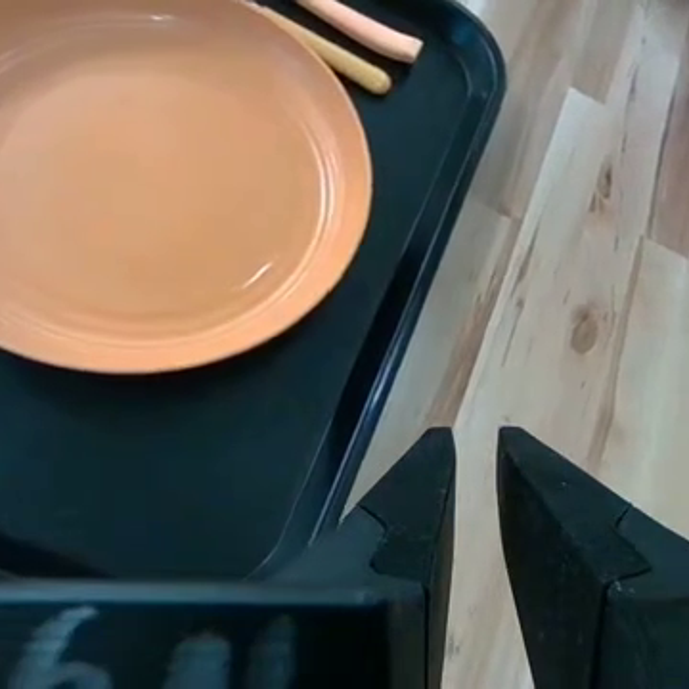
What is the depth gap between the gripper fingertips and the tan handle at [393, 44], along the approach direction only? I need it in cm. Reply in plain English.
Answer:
Measured along the approach axis, the fingertips are short of the tan handle at [393, 44] by 38.1 centimetres.
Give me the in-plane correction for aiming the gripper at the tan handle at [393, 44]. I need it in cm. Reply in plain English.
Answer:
In the wrist camera view, aligning the jaws with the tan handle at [393, 44] takes a move of 3.4 centimetres left and 10.9 centimetres up.
